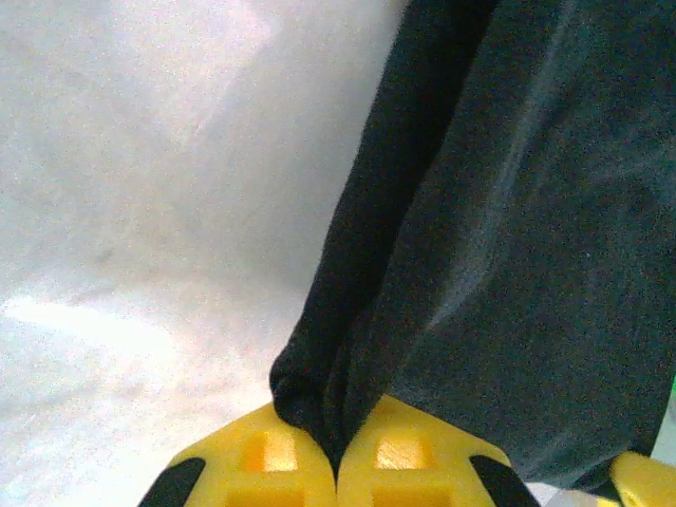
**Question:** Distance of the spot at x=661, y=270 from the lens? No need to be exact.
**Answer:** Approximately 22 centimeters

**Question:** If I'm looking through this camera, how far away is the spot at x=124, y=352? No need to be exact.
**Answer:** Approximately 10 centimeters

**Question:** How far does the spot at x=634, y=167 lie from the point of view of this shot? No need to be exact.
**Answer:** Approximately 17 centimeters

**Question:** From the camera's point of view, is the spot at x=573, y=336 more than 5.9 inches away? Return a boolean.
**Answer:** True

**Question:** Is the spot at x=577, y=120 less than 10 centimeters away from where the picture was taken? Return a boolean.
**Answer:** False

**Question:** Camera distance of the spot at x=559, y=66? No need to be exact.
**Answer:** Approximately 13 centimeters

